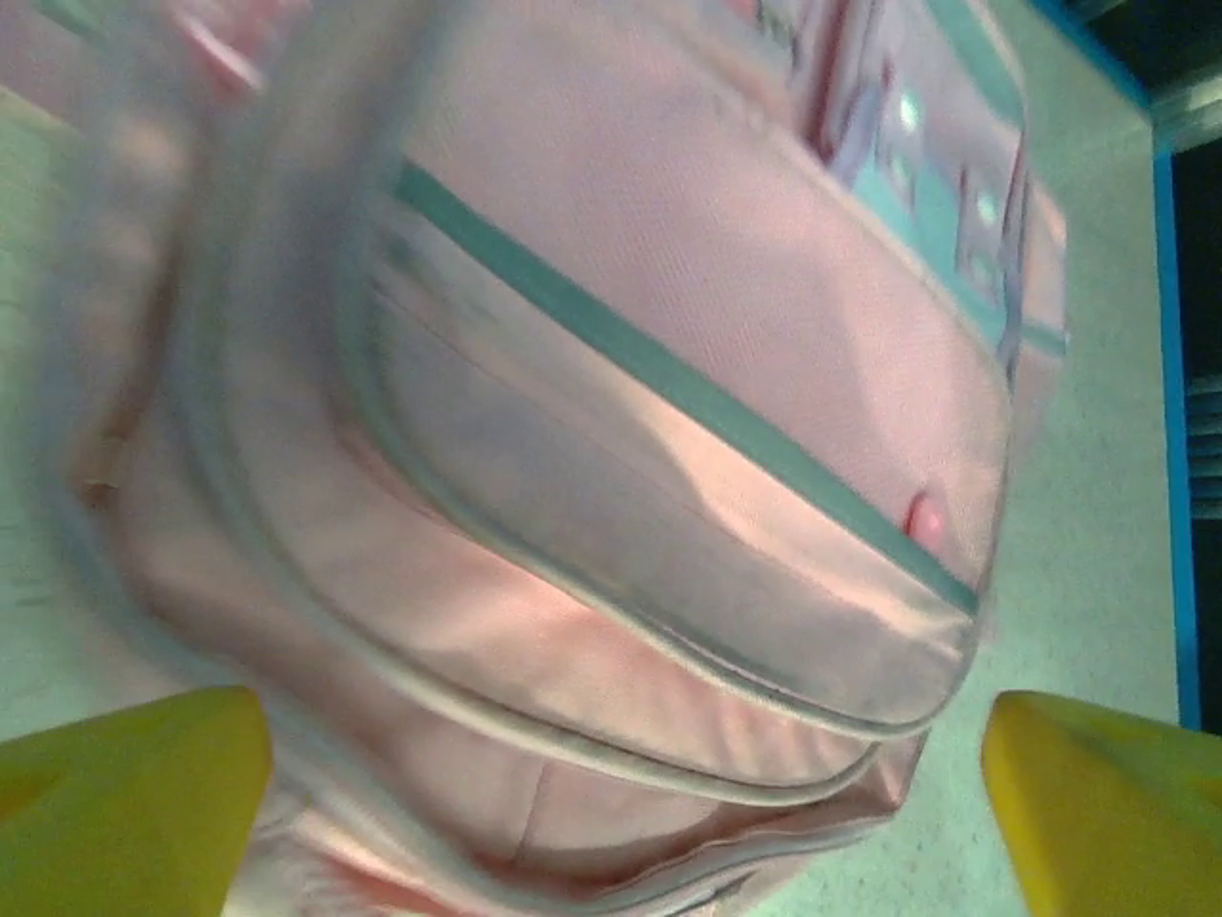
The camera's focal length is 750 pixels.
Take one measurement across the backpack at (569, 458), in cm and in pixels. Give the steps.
Physical size ≈ 30.1 cm
Edge pixels: (41, 458), (1016, 458)
Size in the image = 1016 − 41 = 975 px
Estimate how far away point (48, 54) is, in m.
0.191
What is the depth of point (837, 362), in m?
0.216
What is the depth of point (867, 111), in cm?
25.5
